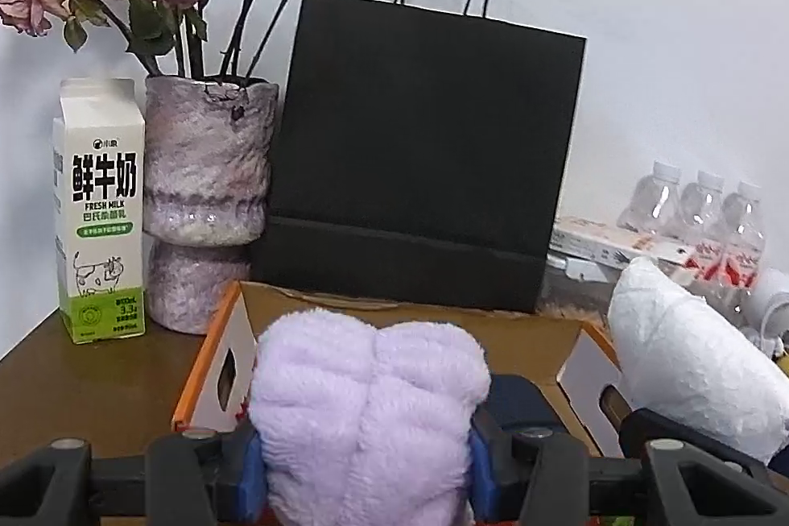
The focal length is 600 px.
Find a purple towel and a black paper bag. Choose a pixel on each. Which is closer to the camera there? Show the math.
Purple towel: pixel (361, 414), depth ~ 12.0 cm
Black paper bag: pixel (423, 134), depth ~ 51.0 cm
Compare the depths: 12.0 < 51.0
Closer to the camera: purple towel
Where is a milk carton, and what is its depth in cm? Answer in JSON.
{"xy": [101, 123], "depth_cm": 46.3}
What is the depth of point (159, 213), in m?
0.51
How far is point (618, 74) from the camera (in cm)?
59.7
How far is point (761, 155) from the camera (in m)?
0.62
